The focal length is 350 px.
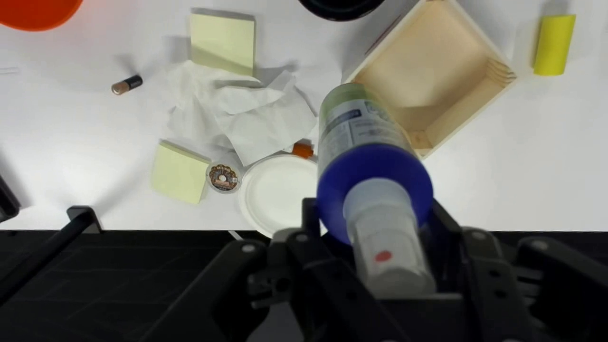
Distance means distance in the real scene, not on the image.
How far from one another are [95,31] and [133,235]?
147.7cm

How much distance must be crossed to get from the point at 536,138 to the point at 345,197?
410 millimetres

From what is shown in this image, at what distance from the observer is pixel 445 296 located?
0.320ft

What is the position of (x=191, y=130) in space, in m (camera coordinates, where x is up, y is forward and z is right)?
(0.058, 0.473, -0.157)

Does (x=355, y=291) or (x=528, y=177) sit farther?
(x=528, y=177)

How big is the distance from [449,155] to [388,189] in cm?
36.8

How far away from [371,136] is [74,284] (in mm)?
2201

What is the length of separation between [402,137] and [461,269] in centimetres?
7.8

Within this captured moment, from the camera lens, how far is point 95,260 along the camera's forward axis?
70.26 inches

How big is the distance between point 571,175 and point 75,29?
679mm

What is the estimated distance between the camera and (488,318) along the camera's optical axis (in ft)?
0.25

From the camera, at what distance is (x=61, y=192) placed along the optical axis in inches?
22.69

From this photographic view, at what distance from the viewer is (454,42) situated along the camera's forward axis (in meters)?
0.40

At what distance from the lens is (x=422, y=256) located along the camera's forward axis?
0.12 m

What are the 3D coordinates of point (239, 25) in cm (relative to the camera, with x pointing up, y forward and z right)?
(17.5, 41.1, -8.0)

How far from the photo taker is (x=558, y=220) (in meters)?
0.51

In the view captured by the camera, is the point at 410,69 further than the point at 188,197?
No

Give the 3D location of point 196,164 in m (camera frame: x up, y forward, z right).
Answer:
(0.013, 0.506, -0.161)

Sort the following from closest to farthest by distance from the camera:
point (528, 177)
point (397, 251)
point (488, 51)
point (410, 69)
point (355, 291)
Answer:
point (355, 291)
point (397, 251)
point (488, 51)
point (410, 69)
point (528, 177)

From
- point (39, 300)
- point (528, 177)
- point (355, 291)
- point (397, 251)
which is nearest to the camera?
point (355, 291)

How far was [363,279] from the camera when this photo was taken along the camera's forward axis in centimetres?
11.6

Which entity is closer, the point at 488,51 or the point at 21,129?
the point at 488,51

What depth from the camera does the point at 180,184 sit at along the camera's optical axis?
0.53m
